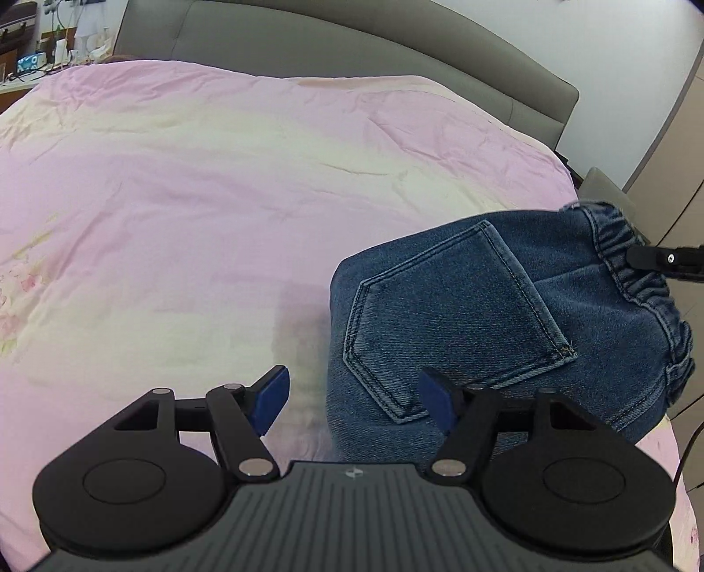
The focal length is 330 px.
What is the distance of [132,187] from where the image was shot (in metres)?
0.337

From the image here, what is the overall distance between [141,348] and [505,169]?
872 millimetres

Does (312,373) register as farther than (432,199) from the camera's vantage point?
No

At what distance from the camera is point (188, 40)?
29.54 inches

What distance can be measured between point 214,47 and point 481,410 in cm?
121.1

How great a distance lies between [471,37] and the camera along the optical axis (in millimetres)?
826

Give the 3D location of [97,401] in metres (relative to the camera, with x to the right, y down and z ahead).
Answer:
(-0.194, 0.081, 0.180)

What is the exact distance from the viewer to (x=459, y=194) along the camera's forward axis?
0.624 meters

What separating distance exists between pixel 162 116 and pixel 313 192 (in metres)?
0.356

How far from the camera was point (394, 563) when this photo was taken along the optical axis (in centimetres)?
3.8

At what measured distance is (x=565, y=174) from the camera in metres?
0.860

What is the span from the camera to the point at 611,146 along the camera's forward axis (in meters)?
1.185

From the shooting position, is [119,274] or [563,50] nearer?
[119,274]

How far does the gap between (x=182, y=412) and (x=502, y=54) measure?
52.19 inches

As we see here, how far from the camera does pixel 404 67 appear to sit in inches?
34.76

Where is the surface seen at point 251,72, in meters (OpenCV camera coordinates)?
(-0.333, -0.716, 0.842)

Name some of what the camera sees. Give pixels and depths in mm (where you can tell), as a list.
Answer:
- pink duvet (220, 199): 378 mm
- pants (505, 317)

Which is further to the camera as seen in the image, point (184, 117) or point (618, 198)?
point (618, 198)
